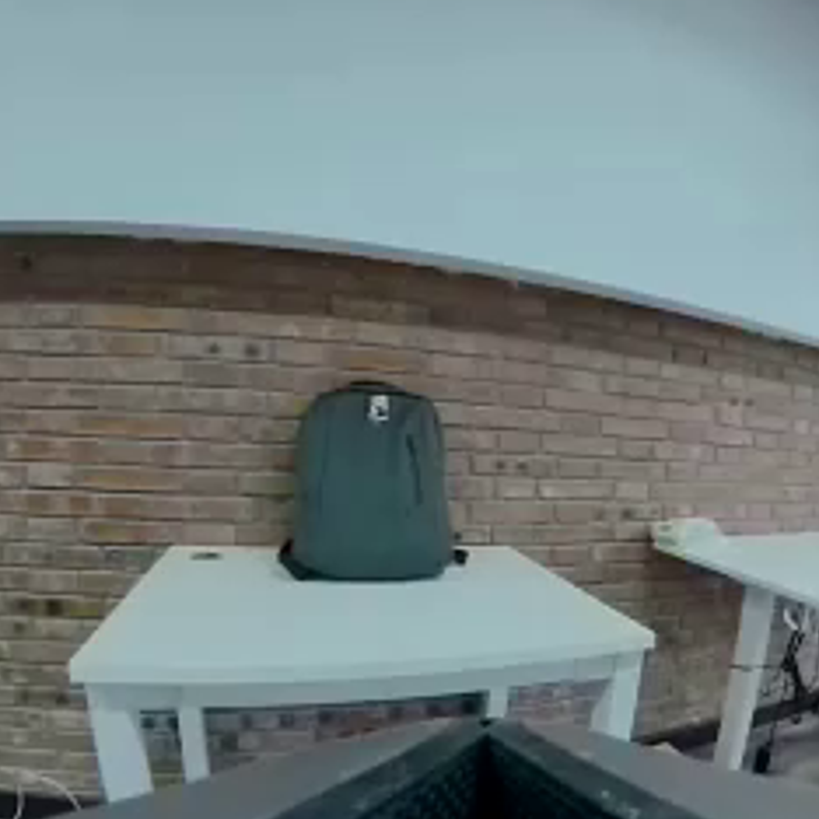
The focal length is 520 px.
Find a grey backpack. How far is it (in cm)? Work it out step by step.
Position in the image: (372, 516)
Opposite edges: (299, 481), (442, 481)
Span in the image = 442 − 299 = 143 px
Actual span ≈ 27.3 cm
Distance = focal length × actual span / span in the image = 520 × 27.3 / 143 = 99.3 cm
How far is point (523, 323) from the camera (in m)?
1.31
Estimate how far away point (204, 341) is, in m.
1.06
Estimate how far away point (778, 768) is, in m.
1.51
